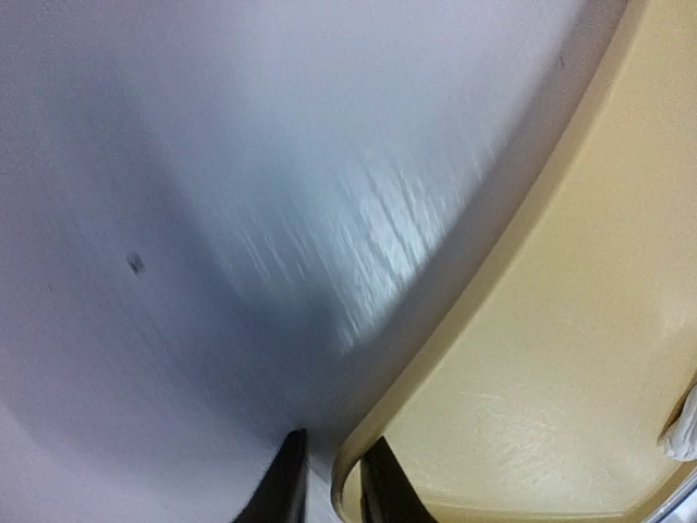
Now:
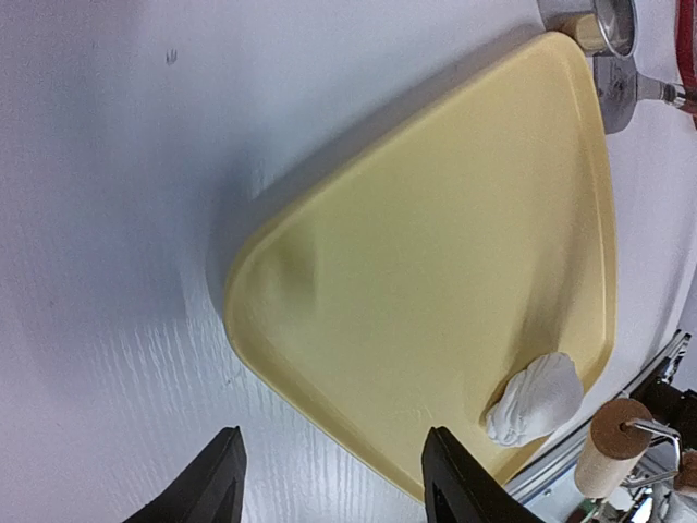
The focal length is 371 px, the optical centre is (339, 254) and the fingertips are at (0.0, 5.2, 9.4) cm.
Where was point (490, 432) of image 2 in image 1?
[669, 452]
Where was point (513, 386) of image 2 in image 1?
[690, 408]
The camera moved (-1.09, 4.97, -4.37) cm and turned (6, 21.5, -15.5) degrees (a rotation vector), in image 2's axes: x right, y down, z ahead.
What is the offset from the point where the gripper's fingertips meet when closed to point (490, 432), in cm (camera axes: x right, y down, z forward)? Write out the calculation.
Match in image 1: (669, 452)
Lens distortion: too large to triangulate
Depth ≈ 21.9 cm
Right of the camera ≈ 10.3 cm
Down from the camera ≈ 12.1 cm
From the fingertips = (right, down, depth) − fingertips = (10.3, 12.1, 21.9) − (0.0, 5.2, 9.4) = (10.3, 6.9, 12.5) cm
Would the fingertips close on that exact spot? no
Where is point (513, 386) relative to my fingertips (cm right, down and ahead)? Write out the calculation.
Match in image 1: (690, 408)
Lens distortion: too large to triangulate
Depth ≈ 21.5 cm
Right of the camera ≈ 11.4 cm
Down from the camera ≈ 8.6 cm
From the fingertips = (right, down, depth) − fingertips = (11.4, 8.6, 21.5) − (0.0, 5.2, 9.4) = (11.4, 3.4, 12.1) cm
Would the fingertips close on that exact spot? no
